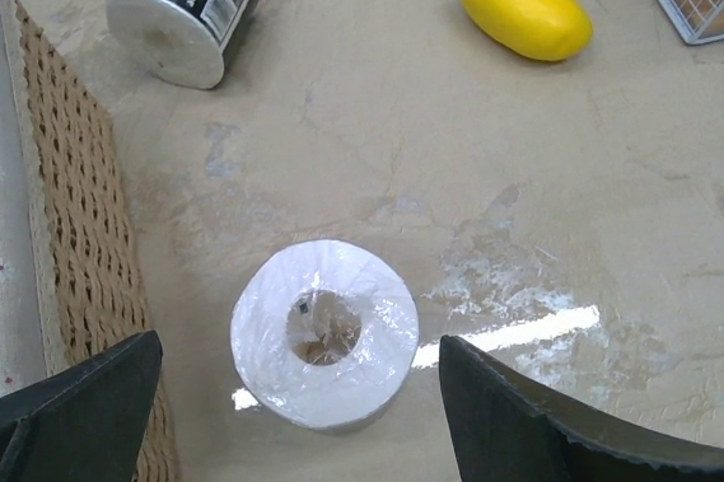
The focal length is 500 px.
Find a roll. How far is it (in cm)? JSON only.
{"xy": [323, 335], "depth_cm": 25.7}
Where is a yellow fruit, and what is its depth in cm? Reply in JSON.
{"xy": [513, 0], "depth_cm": 39.2}
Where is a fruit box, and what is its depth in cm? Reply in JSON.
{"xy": [60, 280], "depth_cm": 25.5}
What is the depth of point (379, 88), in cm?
43.2
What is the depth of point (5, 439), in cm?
7.5
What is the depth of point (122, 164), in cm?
42.6
